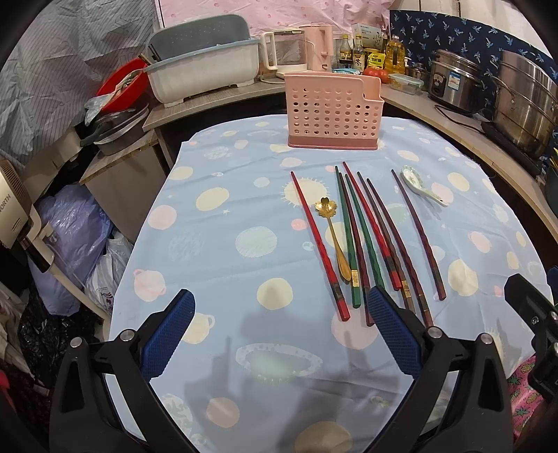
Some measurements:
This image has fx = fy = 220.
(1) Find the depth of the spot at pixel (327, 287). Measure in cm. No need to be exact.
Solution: approx. 20 centimetres
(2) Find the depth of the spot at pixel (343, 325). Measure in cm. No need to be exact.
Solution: approx. 17 centimetres
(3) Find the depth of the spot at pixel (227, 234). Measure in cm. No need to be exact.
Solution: approx. 26 centimetres
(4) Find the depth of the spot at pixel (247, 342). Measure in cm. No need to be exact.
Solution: approx. 17 centimetres
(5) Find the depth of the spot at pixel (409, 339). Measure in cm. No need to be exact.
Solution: approx. 6 centimetres
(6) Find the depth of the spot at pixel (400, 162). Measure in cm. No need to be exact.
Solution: approx. 35 centimetres
